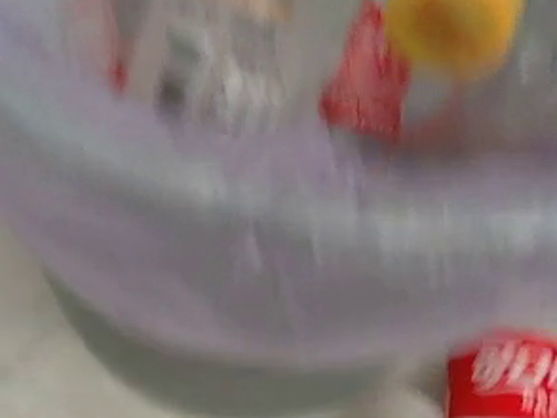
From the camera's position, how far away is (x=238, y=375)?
349 millimetres

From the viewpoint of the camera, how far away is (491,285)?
0.431ft

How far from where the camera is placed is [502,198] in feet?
0.430

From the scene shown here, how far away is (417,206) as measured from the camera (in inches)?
5.00

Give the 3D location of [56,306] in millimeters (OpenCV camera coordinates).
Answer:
(-121, 53, 395)

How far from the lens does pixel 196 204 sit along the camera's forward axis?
12.7cm

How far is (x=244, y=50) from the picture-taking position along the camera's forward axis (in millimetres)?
231

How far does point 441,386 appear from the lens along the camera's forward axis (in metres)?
0.376

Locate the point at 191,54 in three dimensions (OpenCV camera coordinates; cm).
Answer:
(-2.7, -4.7, 23.5)

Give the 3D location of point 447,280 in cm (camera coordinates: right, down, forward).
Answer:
(2.9, 1.2, 12.9)

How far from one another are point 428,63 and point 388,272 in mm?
74

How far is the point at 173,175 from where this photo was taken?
0.127 m

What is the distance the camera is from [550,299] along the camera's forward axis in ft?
0.446
